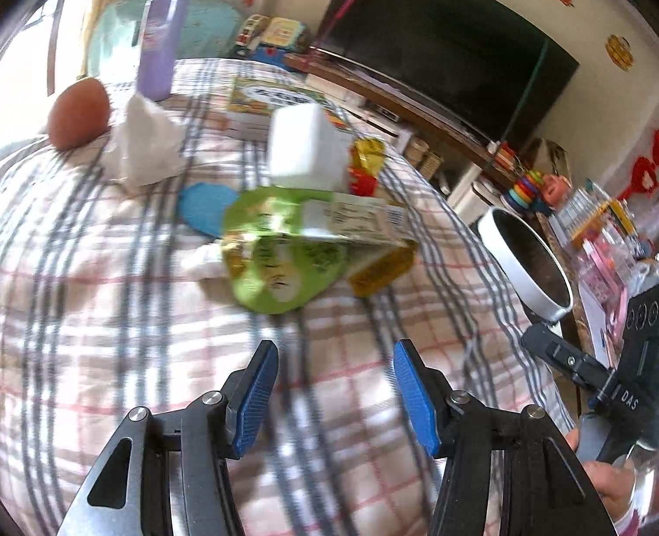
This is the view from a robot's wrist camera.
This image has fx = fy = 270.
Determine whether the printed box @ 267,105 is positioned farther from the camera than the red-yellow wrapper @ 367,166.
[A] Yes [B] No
A
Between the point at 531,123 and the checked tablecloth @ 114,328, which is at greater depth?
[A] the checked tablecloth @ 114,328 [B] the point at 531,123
B
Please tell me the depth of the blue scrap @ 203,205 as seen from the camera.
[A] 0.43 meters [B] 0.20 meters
B
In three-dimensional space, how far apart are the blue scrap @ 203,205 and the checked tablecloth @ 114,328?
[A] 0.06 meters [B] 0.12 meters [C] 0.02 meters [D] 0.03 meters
B
